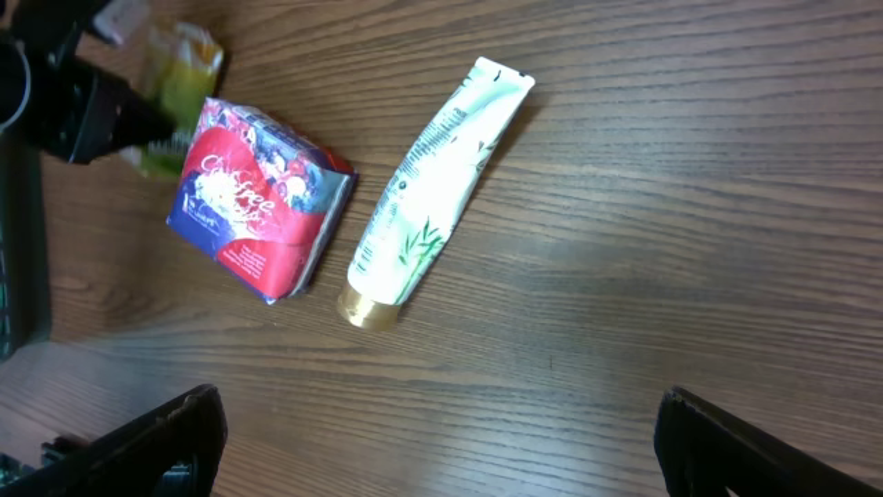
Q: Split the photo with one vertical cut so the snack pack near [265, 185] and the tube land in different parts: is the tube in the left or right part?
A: right
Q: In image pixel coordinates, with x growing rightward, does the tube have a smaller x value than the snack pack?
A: no
